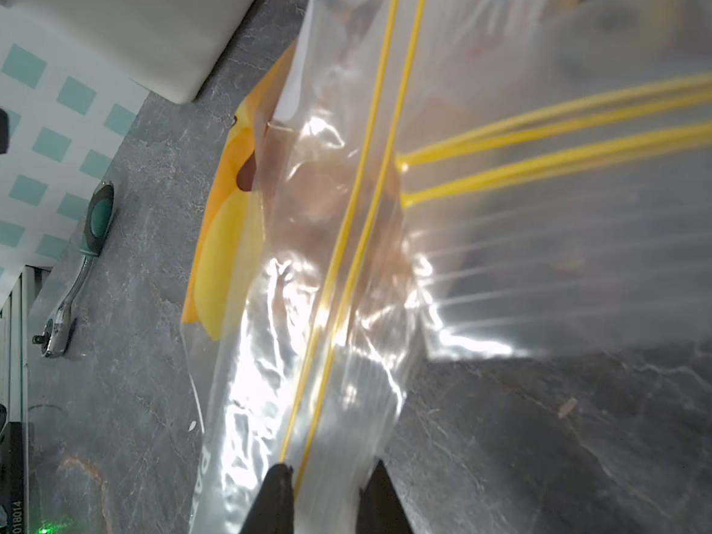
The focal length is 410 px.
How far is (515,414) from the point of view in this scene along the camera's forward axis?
0.127m

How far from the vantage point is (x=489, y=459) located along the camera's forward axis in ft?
0.417

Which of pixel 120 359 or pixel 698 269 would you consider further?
pixel 120 359

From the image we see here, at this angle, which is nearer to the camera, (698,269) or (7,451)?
(698,269)

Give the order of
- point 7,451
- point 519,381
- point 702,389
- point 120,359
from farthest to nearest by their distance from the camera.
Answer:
point 7,451 → point 120,359 → point 519,381 → point 702,389

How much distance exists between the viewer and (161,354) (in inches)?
9.76

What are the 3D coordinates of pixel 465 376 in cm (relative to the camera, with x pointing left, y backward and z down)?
(-3.5, -13.7, 3.3)

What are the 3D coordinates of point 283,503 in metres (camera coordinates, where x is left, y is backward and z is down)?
(0.015, -0.081, 0.044)

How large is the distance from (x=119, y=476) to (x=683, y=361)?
0.280 meters

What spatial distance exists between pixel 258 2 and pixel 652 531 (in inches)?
13.18

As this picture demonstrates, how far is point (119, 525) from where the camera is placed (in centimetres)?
22.8

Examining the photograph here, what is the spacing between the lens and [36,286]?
47.5cm

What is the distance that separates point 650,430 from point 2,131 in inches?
9.39

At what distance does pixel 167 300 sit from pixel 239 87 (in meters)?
0.145

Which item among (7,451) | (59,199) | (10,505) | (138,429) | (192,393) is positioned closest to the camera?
(192,393)

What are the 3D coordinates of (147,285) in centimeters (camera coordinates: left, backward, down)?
(15.2, -28.3, 1.2)

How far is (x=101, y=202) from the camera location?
34.2 centimetres

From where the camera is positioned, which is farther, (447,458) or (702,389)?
(447,458)

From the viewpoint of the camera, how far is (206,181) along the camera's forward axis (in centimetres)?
27.1

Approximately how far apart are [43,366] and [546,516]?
42.7 cm

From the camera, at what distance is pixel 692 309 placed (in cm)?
11.0

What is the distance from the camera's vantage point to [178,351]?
0.785 ft

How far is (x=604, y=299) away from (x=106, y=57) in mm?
304
